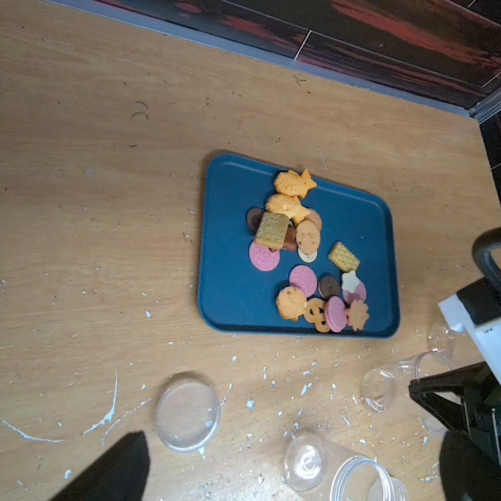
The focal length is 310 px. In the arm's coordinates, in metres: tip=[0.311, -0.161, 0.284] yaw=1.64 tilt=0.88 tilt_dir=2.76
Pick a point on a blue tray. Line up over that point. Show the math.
Blue tray: pixel (233, 282)
Going straight down, the gripper lands at: (172, 396)
Gap right in the image ≈ 0.059 m
Gap up in the image ≈ 0.125 m
Image right, in the arm's axes = (cos(yaw), sin(yaw)) = (cos(1.64), sin(1.64)) = (-0.069, 0.998)
Image up, in the arm's axes = (-sin(yaw), cos(yaw)) = (-0.998, -0.069)
Move = gap right · image right + gap up · image up = 0.059 · (-0.069, 0.998) + 0.125 · (-0.998, -0.069) = (-0.129, 0.050) m
Target = tip + move = (0.311, -0.161) + (-0.129, 0.050) = (0.182, -0.111) m
Distance to move = √((-0.129)² + 0.050²) = 0.138 m
Lined up before moving (within 0.02 m)? 0.138 ≥ 0.02, so no
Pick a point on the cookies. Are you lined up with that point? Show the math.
Cookies: pixel (307, 255)
Going straight down, the gripper lands at: (172, 396)
Gap right in the image ≈ 0.162 m
Gap up in the image ≈ 0.173 m
Image right, in the arm's axes = (cos(yaw), sin(yaw)) = (cos(1.64), sin(1.64)) = (-0.069, 0.998)
Image up, in the arm's axes = (-sin(yaw), cos(yaw)) = (-0.998, -0.069)
Move = gap right · image right + gap up · image up = 0.162 · (-0.069, 0.998) + 0.173 · (-0.998, -0.069) = (-0.184, 0.150) m
Target = tip + move = (0.311, -0.161) + (-0.184, 0.150) = (0.127, -0.011) m
Distance to move = √((-0.184)² + 0.150²) = 0.237 m
Lined up (within 0.02 m)? 0.237 ≥ 0.02, so no
